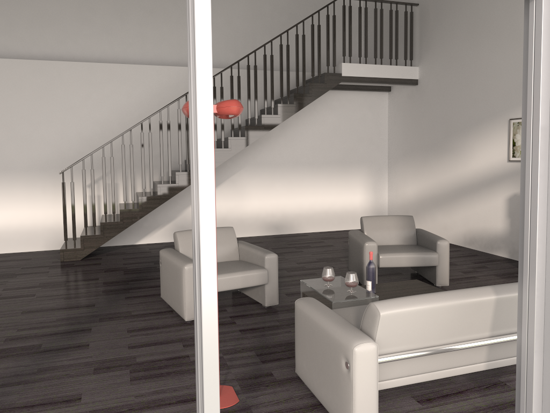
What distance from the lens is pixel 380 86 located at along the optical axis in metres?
9.22

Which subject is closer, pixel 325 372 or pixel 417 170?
pixel 325 372

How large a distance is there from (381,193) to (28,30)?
7.09 metres

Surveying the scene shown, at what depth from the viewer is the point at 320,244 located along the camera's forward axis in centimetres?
779

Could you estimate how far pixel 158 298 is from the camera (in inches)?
196

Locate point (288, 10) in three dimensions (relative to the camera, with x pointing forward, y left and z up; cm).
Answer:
(970, -27, 361)

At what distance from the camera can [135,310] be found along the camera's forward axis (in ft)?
15.0

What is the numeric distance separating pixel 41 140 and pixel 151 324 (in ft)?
15.2

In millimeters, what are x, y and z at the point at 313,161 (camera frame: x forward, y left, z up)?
(8988, -725, 499)

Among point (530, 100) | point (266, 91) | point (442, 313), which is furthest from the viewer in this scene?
point (266, 91)

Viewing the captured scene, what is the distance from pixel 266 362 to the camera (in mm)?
3399

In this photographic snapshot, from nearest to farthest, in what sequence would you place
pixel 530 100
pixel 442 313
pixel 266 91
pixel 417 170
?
pixel 530 100 < pixel 442 313 < pixel 266 91 < pixel 417 170

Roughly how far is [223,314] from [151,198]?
3.18 metres

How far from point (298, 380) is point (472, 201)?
16.9 feet

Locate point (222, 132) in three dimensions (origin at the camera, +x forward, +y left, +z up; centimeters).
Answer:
(741, 82, 86)

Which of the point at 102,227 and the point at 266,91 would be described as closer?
the point at 102,227

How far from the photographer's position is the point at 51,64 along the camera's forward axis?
7.49m

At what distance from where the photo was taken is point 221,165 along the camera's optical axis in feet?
27.7

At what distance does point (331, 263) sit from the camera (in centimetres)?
647

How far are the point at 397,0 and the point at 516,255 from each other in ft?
17.1

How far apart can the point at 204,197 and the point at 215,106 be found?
4.10ft

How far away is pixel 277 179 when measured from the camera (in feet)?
28.8

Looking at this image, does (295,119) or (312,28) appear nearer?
(312,28)
